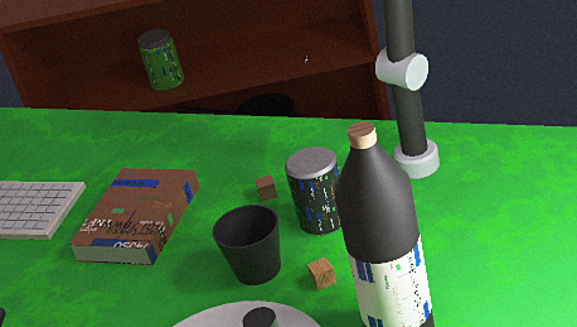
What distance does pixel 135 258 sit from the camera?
1486mm

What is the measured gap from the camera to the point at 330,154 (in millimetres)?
1421

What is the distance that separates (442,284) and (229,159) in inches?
18.98

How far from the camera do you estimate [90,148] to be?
5.832 ft

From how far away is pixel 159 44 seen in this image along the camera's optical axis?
8.328ft

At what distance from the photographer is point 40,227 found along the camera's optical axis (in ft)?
5.199

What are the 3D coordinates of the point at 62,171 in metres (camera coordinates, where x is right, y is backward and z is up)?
(-0.376, -1.736, -0.013)

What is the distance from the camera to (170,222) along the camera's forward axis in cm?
152.9

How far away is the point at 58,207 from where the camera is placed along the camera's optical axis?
162.1 cm

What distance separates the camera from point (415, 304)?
1193 millimetres

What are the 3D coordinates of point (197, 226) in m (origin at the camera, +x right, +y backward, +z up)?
(-0.136, -1.535, -0.094)
